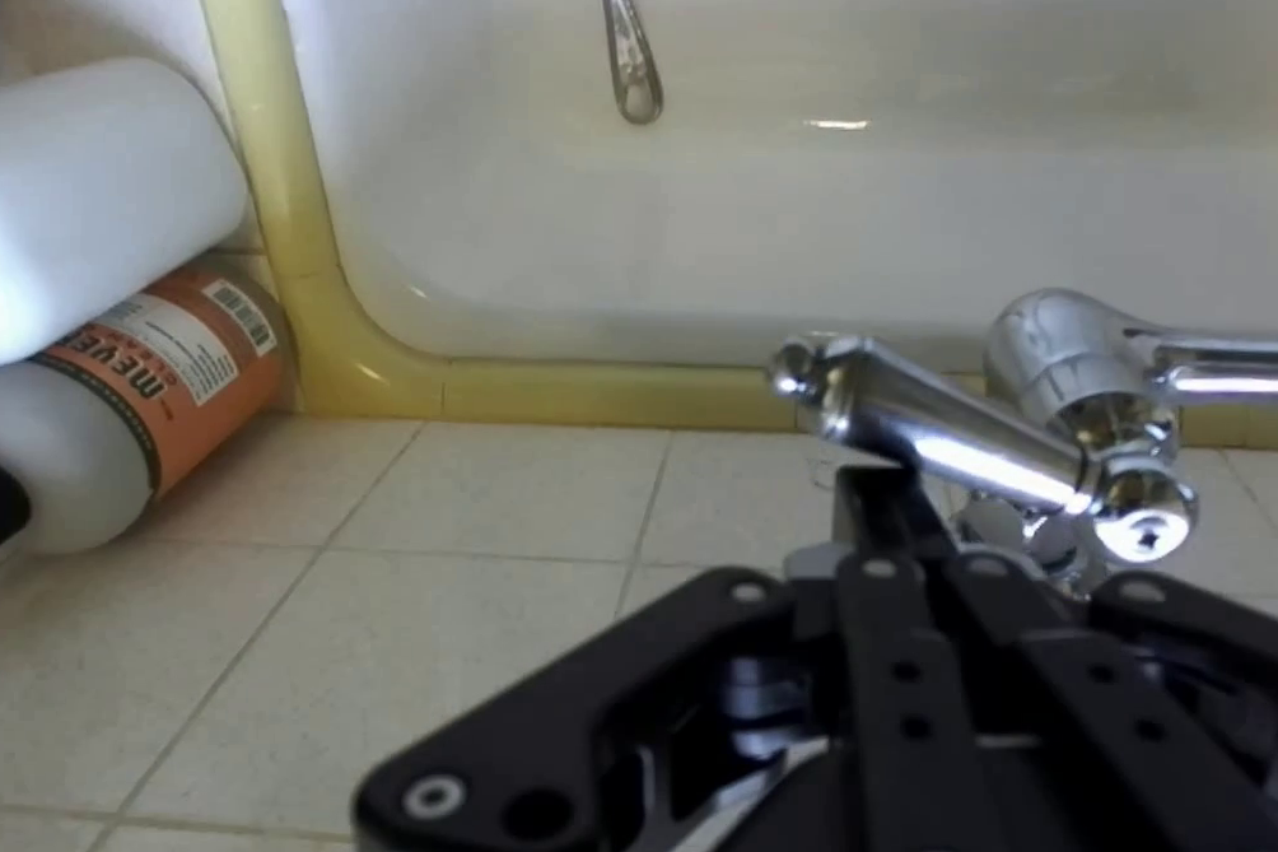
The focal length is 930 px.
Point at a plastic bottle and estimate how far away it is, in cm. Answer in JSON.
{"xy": [60, 177], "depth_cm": 27.5}
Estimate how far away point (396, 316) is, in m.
0.403
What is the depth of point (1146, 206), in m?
0.495
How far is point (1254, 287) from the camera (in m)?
0.502
